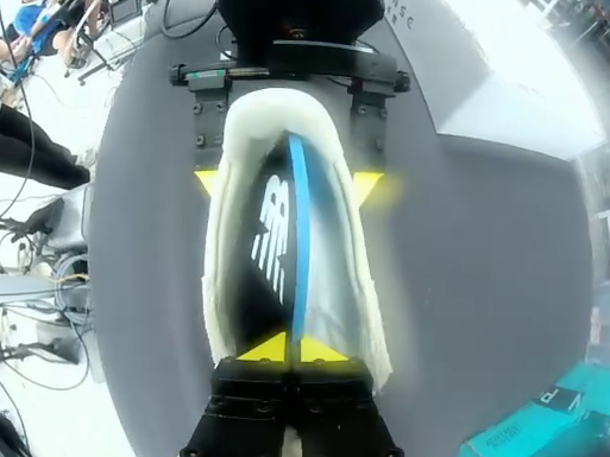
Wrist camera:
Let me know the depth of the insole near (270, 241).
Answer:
The insole near (270, 241) sits about 12.7 cm away.
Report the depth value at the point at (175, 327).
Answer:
I'd say 18.3 cm.
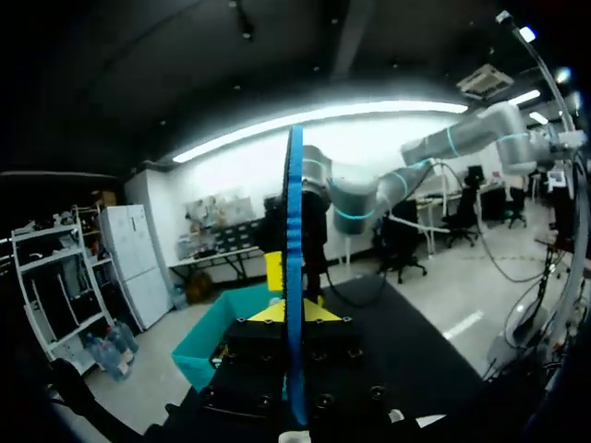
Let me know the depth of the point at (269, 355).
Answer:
The point at (269, 355) sits about 7.4 cm away.
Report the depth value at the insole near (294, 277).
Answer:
I'd say 9.1 cm.
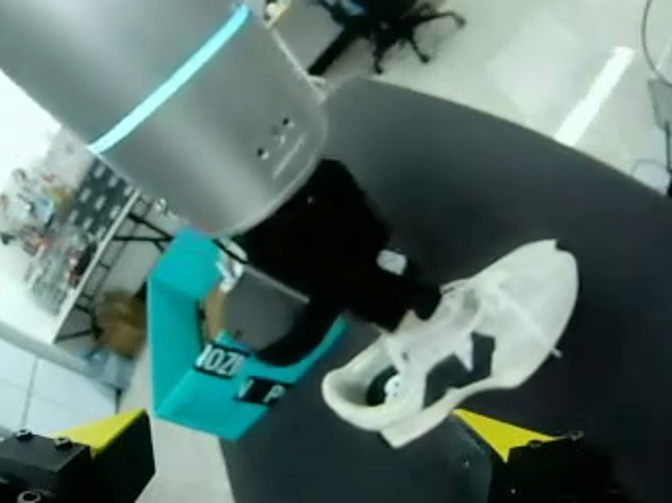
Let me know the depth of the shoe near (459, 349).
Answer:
The shoe near (459, 349) sits about 36.5 cm away.
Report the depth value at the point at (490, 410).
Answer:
I'd say 38.6 cm.
